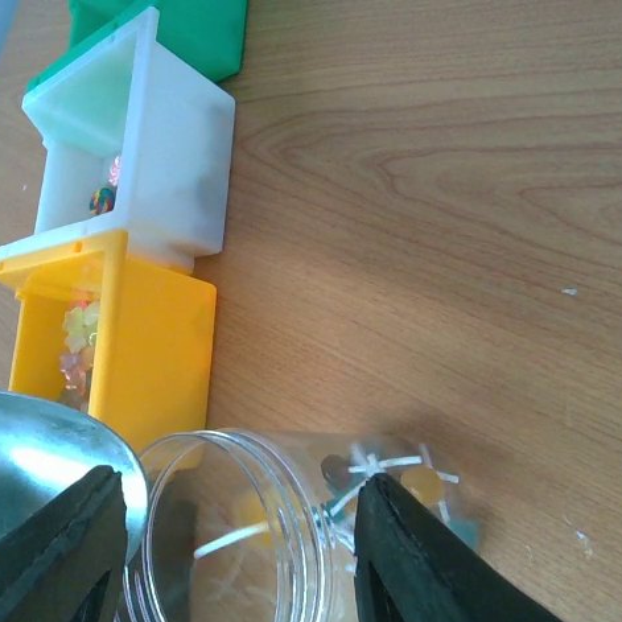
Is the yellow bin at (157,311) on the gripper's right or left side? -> left
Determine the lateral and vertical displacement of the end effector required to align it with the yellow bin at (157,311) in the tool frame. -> You'd move 4.5 centimeters left and 3.8 centimeters down.
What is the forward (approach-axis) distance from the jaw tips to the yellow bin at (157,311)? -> Estimated 16.3 centimeters.
